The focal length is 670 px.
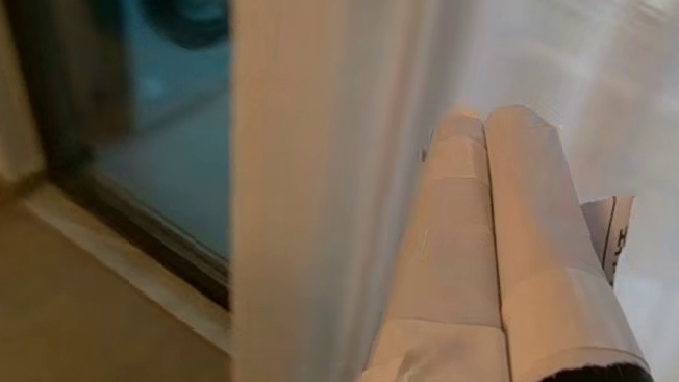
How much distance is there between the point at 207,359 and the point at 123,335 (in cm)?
19.4

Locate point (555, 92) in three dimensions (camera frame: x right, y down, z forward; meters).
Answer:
(0.212, -0.096, 0.638)

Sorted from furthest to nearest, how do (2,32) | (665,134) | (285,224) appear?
1. (2,32)
2. (285,224)
3. (665,134)

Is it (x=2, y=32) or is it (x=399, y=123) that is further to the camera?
(x=2, y=32)

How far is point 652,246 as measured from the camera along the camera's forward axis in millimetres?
650

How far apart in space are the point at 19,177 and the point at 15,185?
24mm

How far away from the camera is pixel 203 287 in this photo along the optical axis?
1634mm

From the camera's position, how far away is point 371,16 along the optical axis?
68.8cm

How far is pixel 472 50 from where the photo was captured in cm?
67.1

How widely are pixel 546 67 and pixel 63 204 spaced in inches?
57.98

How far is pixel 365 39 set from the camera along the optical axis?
0.71 m

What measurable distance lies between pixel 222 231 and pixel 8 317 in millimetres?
485

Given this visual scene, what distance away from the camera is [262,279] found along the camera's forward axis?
1027 mm

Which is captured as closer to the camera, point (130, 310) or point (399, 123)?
point (399, 123)

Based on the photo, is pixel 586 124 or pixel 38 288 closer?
pixel 586 124

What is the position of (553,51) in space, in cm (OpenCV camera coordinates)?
(20.4, -13.3, 62.0)

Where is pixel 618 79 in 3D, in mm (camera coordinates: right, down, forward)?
(245, -98, 566)

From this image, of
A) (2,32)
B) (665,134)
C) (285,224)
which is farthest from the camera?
(2,32)

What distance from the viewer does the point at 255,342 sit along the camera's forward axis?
3.787 feet

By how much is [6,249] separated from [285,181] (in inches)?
43.59

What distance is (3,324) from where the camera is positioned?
157.1 centimetres

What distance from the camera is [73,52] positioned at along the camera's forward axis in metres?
1.54

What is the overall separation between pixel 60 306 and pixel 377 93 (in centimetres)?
115.0
